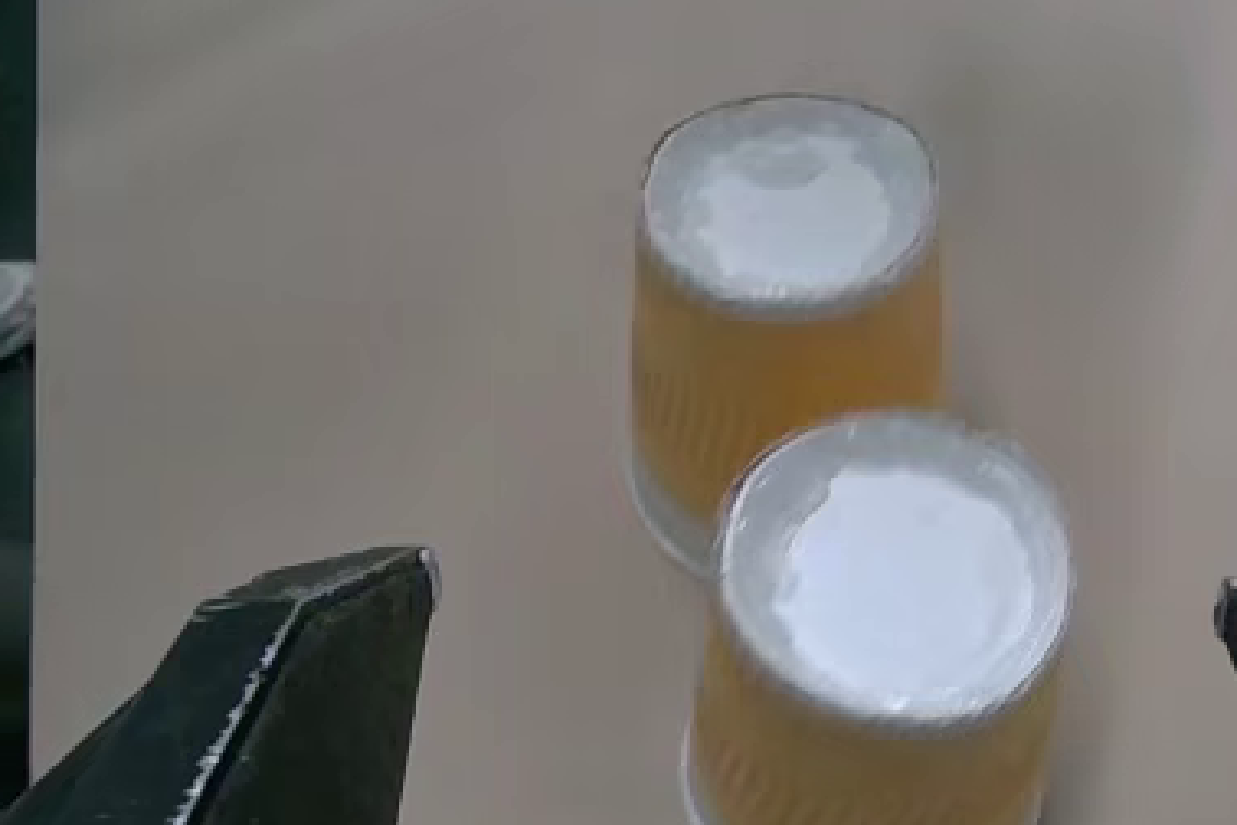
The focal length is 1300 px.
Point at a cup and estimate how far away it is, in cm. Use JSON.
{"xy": [790, 309], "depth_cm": 21.2}
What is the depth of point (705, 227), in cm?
21.8
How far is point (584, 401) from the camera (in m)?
0.301
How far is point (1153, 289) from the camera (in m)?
0.320
